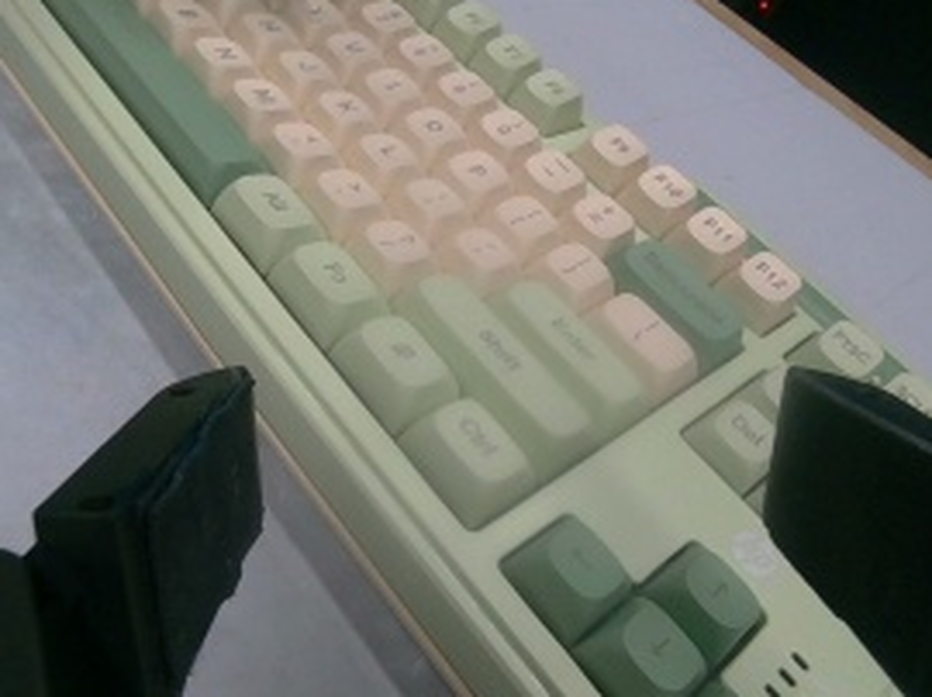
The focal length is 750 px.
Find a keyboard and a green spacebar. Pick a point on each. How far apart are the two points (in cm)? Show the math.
Keyboard: pixel (519, 326), depth ≈ 16.5 cm
Green spacebar: pixel (188, 125), depth ≈ 17.2 cm
Offset across the image ≈ 8.9 cm
Depth offset = 17.2 − 16.5 = 0.7 cm
Distance = √(offset across the image² + depth offset²) = √(8.9² + 0.7²) = 8.9 cm
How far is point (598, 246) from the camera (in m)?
0.19
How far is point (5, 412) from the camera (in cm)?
14.4
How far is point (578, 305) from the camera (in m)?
0.18
